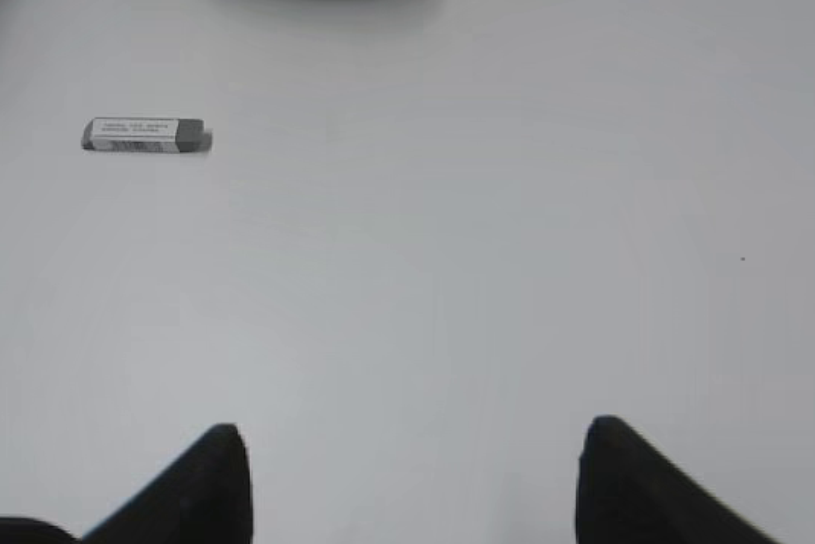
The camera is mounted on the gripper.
remaining stroke from the gripper tips to the eraser (centimetres) = 29.8
sideways move to the eraser (centimetres; use signs: + is left) = +13.5
